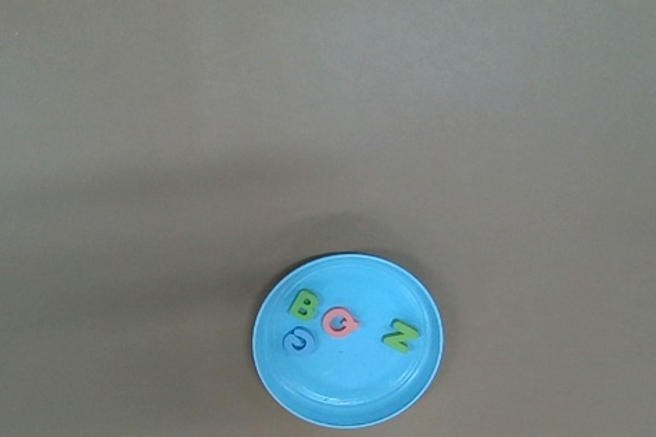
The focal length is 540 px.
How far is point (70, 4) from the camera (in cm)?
47.0
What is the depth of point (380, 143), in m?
0.522
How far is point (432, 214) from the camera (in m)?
0.546
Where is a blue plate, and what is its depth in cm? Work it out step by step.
Location: (348, 328)
Opposite edges: (253, 341), (443, 341)
Apparent span = 443 − 253 = 190 px
Actual span ≈ 19.7 cm
Distance = focal length × actual span / apparent span = 540 × 19.7 / 190 = 56.0 cm
